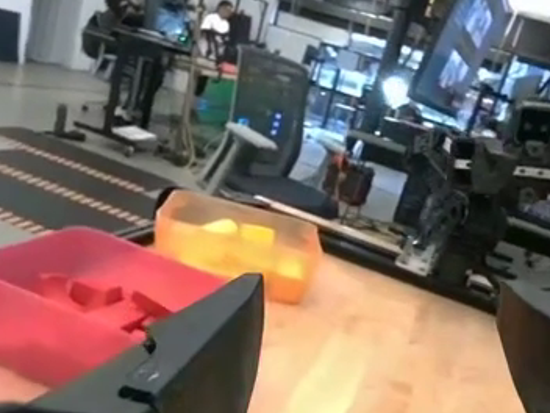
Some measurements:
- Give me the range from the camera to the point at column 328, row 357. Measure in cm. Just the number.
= 49.0
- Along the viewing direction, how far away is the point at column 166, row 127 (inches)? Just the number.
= 188.9
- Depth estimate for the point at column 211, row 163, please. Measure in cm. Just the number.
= 234.4
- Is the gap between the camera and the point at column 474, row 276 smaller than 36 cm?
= No
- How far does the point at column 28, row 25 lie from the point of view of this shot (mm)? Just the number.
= 5976
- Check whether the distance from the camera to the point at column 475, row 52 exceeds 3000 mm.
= No
